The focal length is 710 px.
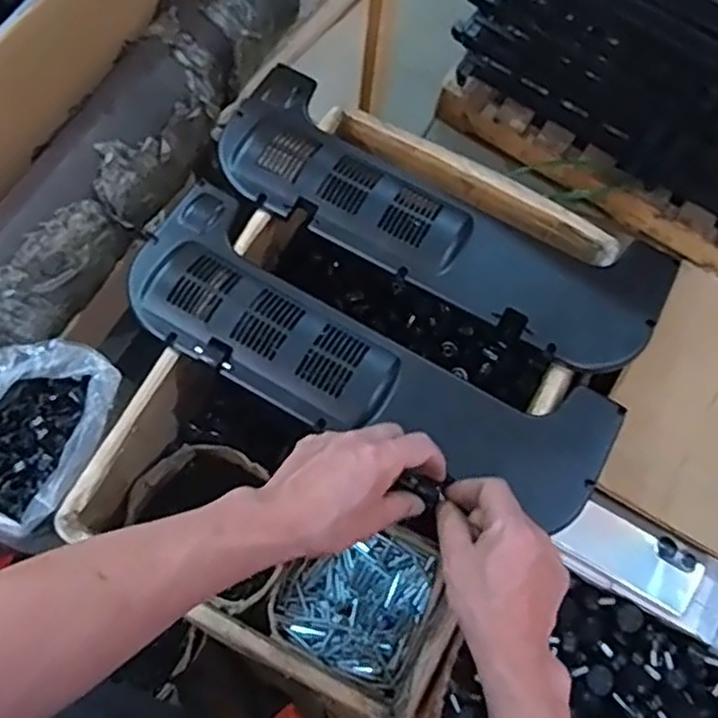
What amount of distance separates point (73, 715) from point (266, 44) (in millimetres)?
738

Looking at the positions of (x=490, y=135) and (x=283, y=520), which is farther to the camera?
(x=490, y=135)

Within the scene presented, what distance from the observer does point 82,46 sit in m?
0.745

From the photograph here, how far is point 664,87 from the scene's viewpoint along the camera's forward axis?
5.436 ft

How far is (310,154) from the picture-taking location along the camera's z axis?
0.733 m

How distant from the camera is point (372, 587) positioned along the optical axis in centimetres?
73.9

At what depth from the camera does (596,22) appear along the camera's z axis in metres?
1.766

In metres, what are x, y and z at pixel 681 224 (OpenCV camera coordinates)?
(0.761, -0.316, 1.684)

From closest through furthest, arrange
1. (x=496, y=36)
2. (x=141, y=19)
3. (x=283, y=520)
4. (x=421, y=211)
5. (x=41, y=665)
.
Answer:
(x=41, y=665) < (x=283, y=520) < (x=421, y=211) < (x=141, y=19) < (x=496, y=36)

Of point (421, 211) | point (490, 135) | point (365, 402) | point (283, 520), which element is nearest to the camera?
point (283, 520)

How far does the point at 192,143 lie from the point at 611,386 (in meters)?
0.516

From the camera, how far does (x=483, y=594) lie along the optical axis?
20.24 inches

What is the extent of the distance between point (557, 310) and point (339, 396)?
0.771 ft

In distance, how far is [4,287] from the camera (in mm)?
677

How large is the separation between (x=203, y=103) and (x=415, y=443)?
467 mm

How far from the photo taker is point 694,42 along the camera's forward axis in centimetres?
133.7

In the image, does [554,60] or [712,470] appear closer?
[712,470]

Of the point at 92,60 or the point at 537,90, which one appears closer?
the point at 92,60

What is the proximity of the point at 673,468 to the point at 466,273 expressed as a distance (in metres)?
0.295

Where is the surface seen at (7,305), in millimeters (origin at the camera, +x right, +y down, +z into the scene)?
(-335, -51, 680)

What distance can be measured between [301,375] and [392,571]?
0.806 ft

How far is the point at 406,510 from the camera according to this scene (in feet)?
1.923

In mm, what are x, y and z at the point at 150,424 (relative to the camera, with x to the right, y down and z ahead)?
(-200, 63, 685)
